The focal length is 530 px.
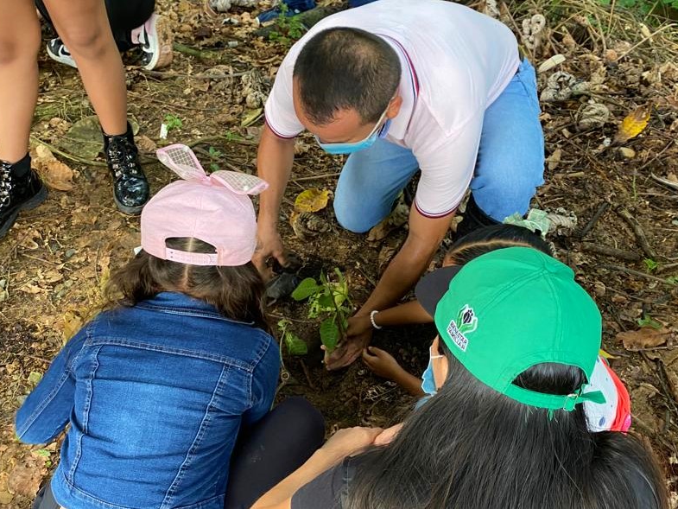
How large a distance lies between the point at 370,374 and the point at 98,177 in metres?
1.76

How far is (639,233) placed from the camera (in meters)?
2.81

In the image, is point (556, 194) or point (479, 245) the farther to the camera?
point (556, 194)

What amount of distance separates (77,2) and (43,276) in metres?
1.20

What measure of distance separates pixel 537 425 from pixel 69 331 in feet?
6.52

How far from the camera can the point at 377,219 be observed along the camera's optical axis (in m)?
2.72

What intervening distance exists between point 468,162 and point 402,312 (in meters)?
0.69

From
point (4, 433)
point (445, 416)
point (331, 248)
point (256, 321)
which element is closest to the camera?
point (445, 416)

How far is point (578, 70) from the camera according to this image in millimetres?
3572

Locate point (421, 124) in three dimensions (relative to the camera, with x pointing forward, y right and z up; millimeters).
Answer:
(1902, 300, 471)

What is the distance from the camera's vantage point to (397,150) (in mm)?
2392

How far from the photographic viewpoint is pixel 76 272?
2.50 meters

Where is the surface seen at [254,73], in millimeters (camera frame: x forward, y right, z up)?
(3451, -550, 1181)

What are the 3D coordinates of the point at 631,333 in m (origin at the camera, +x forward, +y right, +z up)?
(2.44, 1.37, -0.37)

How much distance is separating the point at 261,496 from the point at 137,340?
2.10ft

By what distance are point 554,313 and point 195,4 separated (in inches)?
151

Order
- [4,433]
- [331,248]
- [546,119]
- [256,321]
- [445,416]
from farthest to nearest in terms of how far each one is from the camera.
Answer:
[546,119]
[331,248]
[4,433]
[256,321]
[445,416]

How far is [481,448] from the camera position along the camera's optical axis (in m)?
1.10

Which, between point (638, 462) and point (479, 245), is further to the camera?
point (479, 245)

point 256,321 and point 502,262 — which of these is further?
point 256,321

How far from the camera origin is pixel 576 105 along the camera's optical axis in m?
3.39

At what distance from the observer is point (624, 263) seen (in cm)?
274

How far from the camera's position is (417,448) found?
3.80 ft
